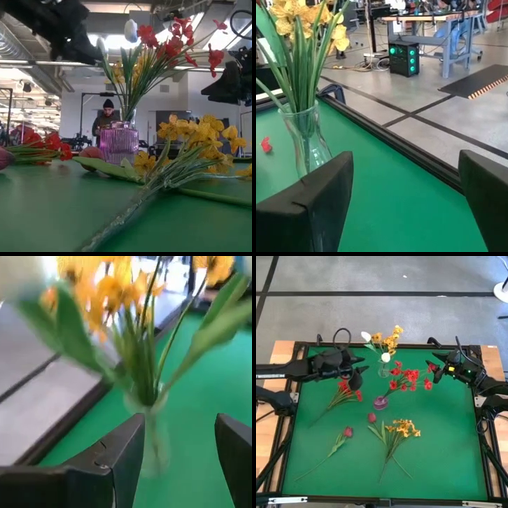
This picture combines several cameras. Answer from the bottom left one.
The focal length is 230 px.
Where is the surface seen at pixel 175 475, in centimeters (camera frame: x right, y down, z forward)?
(7.1, 13.4, 31.6)

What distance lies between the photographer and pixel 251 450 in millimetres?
65

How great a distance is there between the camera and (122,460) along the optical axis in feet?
0.222

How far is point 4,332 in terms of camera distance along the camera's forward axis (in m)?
2.379

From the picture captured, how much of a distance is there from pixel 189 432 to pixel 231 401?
103 millimetres

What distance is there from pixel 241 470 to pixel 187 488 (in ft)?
0.855

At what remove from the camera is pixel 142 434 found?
98 millimetres

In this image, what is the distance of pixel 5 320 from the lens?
2547 millimetres

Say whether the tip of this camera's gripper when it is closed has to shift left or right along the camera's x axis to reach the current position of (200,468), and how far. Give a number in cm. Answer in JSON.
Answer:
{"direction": "right", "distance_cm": 8.2}

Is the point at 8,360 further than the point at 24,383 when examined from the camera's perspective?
Yes

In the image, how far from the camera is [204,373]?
0.452 m

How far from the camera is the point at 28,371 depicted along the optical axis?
6.193ft

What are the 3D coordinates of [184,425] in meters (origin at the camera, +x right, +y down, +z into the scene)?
(0.099, 0.073, 0.374)

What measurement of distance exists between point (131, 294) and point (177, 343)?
379mm

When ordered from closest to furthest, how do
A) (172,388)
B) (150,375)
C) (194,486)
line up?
1. (150,375)
2. (194,486)
3. (172,388)

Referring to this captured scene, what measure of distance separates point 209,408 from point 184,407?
4.5 cm

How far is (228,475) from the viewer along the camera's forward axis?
3.26 inches

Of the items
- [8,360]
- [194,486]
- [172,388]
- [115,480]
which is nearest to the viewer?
[115,480]

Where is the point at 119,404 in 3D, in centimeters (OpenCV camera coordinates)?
(-1.0, 4.1, 42.8)

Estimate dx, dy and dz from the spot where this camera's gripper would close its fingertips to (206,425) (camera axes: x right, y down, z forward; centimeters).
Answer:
(10.9, 5.3, 25.8)

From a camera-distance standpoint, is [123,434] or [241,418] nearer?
[123,434]

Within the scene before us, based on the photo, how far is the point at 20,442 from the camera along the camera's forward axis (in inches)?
55.61

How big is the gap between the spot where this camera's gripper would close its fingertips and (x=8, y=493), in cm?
8.2

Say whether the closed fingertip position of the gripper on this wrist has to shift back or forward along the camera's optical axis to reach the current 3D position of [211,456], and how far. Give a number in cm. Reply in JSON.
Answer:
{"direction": "forward", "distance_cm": 22.0}

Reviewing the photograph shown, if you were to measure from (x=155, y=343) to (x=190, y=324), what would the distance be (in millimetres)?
128

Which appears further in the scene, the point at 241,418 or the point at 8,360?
the point at 8,360

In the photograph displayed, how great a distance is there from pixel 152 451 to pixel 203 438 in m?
0.102
